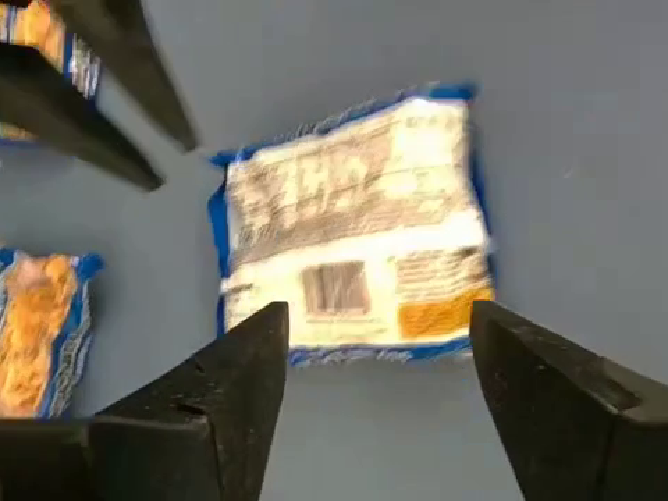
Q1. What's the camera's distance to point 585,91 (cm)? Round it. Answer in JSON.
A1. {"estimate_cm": 18}

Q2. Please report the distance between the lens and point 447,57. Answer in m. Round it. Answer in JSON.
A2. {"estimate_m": 0.21}

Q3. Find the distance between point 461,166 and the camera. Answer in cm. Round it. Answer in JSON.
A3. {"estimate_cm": 18}

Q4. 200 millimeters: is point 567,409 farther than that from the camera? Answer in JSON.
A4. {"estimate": false}

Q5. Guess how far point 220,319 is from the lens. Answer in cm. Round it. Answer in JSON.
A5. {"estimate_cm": 23}

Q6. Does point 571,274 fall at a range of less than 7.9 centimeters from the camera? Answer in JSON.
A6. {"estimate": false}

